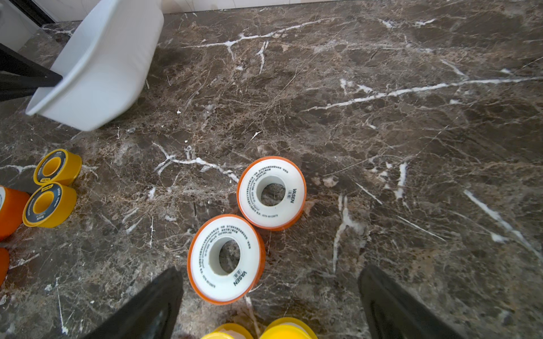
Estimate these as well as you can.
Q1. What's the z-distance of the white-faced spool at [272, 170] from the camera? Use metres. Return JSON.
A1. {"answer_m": 0.203}

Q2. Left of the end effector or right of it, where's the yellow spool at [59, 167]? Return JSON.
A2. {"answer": "left"}

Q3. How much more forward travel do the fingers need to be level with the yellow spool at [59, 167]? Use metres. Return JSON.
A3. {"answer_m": 0.177}

